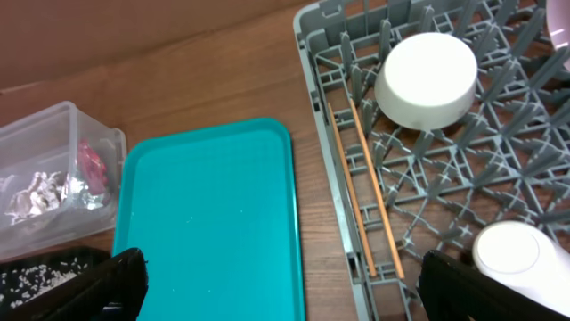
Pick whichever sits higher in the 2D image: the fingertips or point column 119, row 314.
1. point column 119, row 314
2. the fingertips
2
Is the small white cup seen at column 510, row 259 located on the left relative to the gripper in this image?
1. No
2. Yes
1
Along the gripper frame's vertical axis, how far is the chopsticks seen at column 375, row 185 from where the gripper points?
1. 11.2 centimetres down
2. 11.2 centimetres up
1
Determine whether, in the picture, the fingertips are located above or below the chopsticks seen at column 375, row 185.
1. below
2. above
1
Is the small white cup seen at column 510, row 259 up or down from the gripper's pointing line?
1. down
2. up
1
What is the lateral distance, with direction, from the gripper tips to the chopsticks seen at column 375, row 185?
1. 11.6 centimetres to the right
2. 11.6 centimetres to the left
1
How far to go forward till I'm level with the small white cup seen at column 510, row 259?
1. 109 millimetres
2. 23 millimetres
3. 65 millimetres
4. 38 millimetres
1
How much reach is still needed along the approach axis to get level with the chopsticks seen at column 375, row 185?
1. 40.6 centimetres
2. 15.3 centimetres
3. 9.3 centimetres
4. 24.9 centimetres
4
